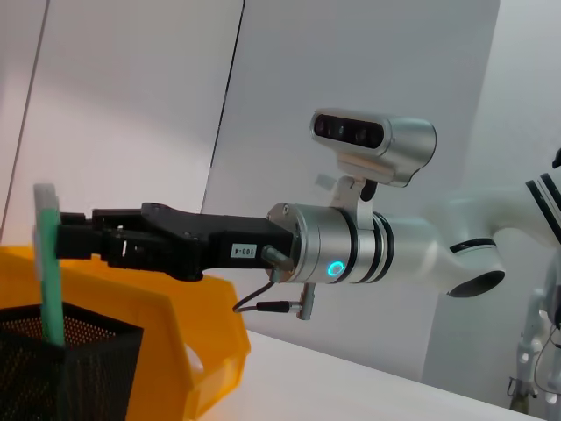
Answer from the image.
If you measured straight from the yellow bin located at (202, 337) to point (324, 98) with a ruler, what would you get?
48.0 cm
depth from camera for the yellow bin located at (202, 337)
54.0 cm
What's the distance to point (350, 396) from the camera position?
64.7 cm
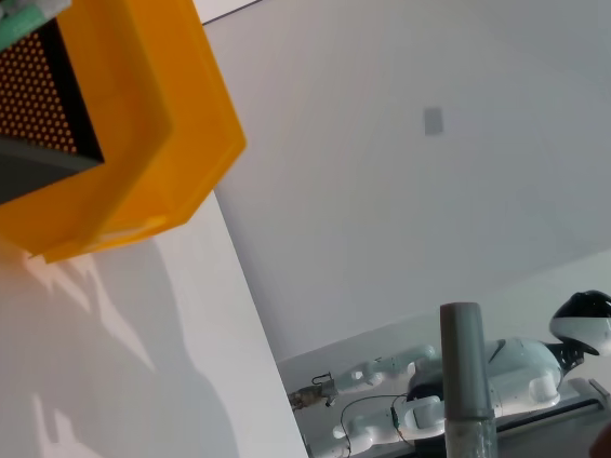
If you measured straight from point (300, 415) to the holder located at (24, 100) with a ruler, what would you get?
224.5 cm
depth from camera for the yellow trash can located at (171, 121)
29.7 cm
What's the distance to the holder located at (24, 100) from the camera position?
24.7 cm
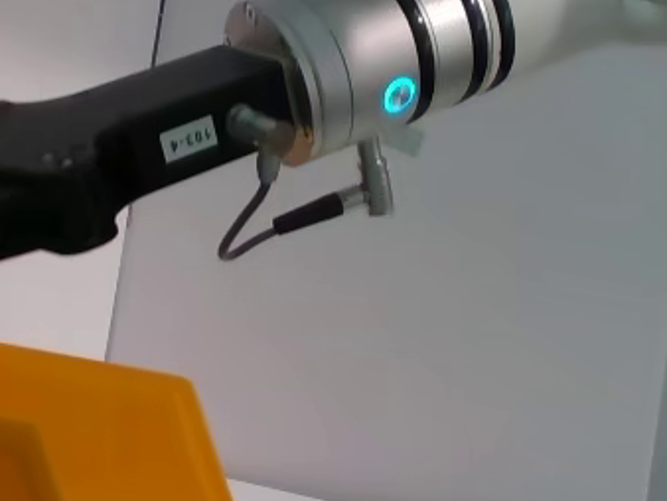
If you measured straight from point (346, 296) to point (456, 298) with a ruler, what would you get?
8.2 cm
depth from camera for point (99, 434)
55.5 cm
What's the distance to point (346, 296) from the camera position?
88.1 cm
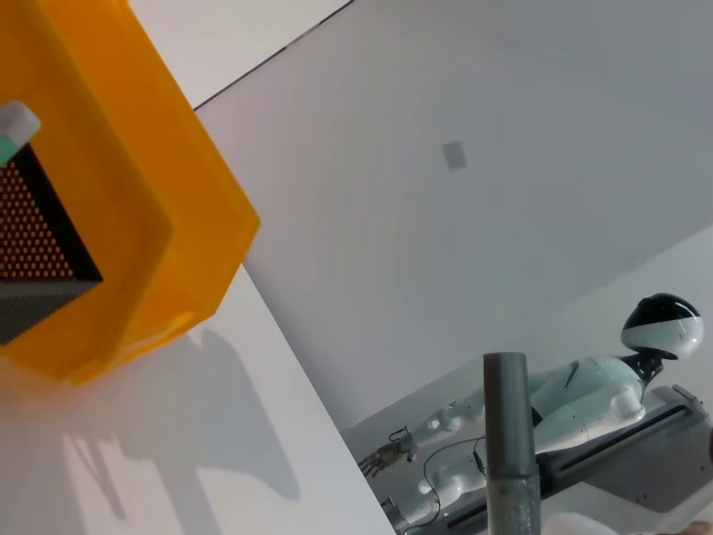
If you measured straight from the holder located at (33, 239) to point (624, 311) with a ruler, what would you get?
241.4 cm
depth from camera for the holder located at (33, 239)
24.6 cm
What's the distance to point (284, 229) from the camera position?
77.7 cm
